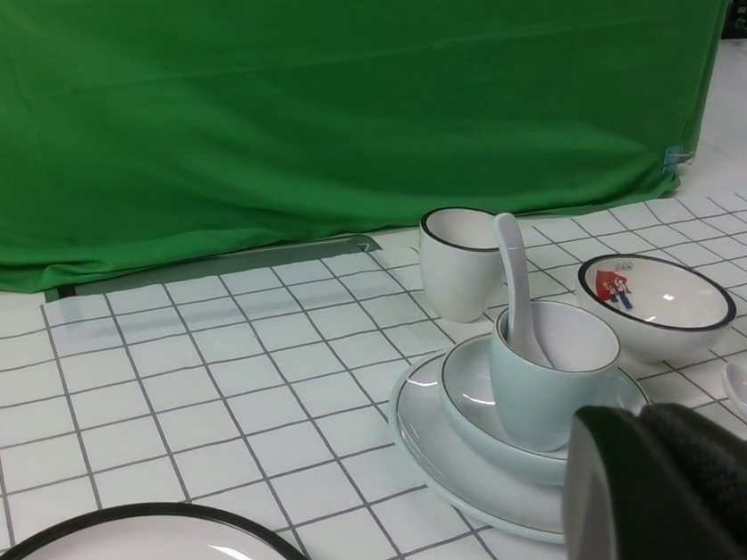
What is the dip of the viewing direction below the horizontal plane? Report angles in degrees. 30
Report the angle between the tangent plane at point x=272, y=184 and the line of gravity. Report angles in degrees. 24
